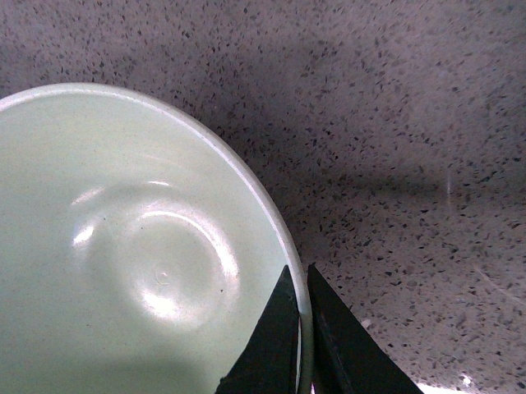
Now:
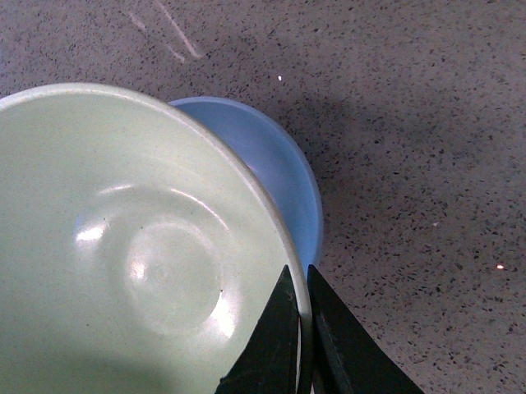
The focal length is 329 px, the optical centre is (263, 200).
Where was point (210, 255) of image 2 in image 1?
moved
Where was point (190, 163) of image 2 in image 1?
moved
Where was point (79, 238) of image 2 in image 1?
moved
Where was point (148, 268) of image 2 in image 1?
moved
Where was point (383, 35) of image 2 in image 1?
out of view
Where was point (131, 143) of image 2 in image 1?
moved
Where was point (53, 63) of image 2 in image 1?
out of view
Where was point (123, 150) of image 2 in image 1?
moved
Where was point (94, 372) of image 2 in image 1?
out of view
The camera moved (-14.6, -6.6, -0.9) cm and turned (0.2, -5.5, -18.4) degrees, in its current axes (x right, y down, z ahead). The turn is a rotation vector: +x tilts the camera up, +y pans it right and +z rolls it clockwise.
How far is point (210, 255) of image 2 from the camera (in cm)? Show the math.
Match in image 1: it moved, so can't triangulate
Depth by eye: about 13.5 cm
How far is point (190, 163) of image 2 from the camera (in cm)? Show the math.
Match in image 1: it moved, so can't triangulate
Depth by eye: about 11.4 cm
